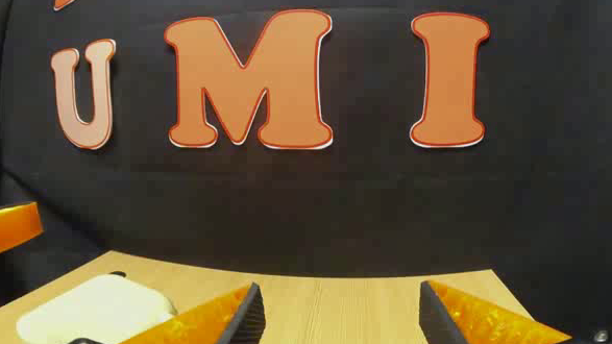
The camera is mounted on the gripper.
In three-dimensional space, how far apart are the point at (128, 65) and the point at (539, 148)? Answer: about 94.9 centimeters
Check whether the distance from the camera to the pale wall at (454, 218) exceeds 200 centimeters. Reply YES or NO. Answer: not in view
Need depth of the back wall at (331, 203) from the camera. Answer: about 70.6 centimeters
